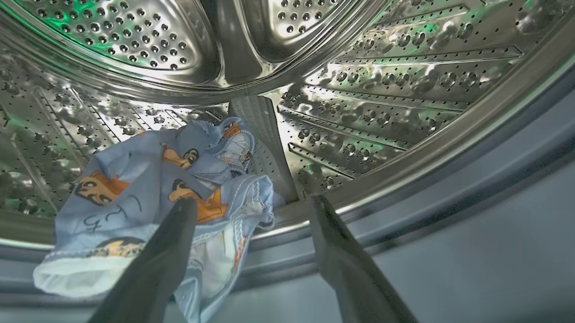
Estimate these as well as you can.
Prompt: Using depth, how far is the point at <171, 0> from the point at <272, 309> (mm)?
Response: roughly 333 millimetres

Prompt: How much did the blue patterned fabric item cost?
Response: I can't tell from the photo what it cost.

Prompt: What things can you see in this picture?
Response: Metal drum, grey rubber seal, blue patterned fabric, two dark gripper fingers

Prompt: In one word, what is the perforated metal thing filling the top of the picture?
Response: Drum

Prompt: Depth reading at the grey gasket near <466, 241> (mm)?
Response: Depth: 131 millimetres.

